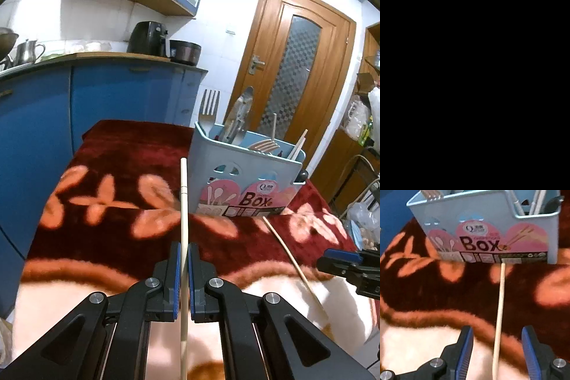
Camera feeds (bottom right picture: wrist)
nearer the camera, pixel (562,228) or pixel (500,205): pixel (500,205)
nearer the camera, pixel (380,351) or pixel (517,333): pixel (517,333)
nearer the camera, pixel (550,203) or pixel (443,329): pixel (550,203)
